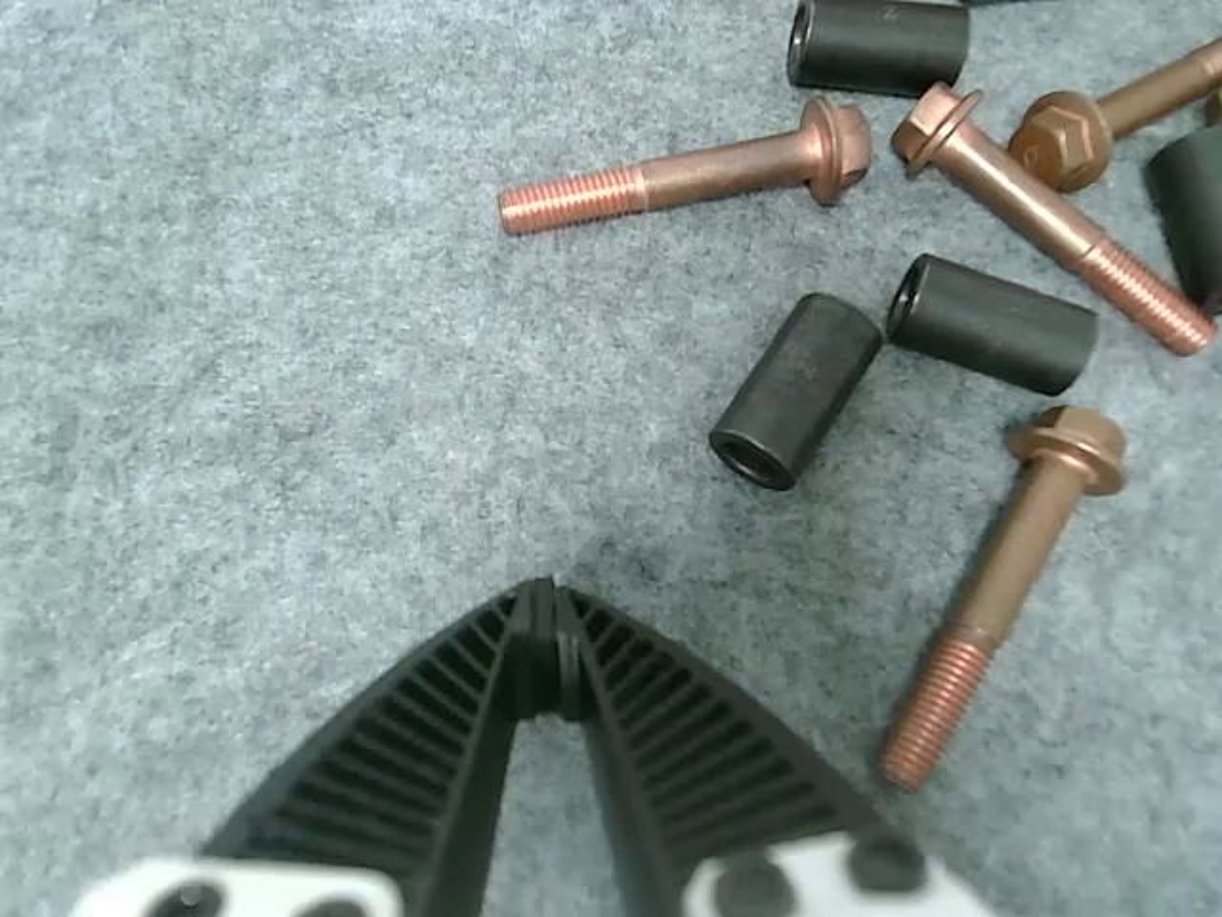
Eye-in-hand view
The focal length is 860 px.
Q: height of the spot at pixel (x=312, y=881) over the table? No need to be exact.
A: 8 cm.
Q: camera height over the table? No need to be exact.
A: 16 cm.
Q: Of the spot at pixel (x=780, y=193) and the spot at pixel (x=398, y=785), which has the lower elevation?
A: The spot at pixel (x=780, y=193).
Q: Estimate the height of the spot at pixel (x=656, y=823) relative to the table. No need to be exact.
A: 7 cm.
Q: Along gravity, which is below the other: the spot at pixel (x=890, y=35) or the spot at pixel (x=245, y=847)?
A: The spot at pixel (x=890, y=35).
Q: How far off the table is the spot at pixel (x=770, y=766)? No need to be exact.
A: 7 cm.
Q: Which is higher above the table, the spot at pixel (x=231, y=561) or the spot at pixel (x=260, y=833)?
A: The spot at pixel (x=260, y=833).
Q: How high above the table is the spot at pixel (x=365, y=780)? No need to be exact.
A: 6 cm.
